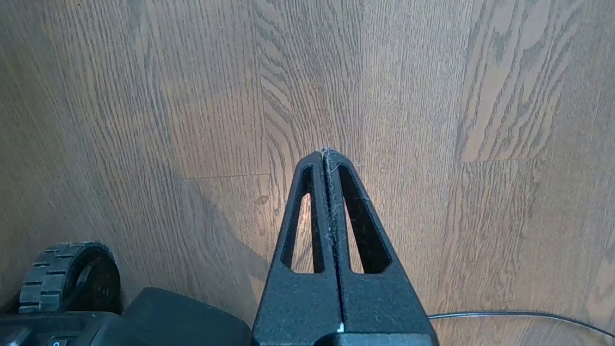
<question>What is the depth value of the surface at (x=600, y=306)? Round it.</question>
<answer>about 23 inches</answer>
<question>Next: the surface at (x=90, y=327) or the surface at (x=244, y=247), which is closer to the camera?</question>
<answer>the surface at (x=90, y=327)</answer>
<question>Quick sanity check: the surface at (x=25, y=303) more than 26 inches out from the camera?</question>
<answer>nope</answer>
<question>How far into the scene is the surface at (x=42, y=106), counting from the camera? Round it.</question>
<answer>about 17 inches</answer>
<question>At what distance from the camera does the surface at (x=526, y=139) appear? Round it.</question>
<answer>about 18 inches</answer>
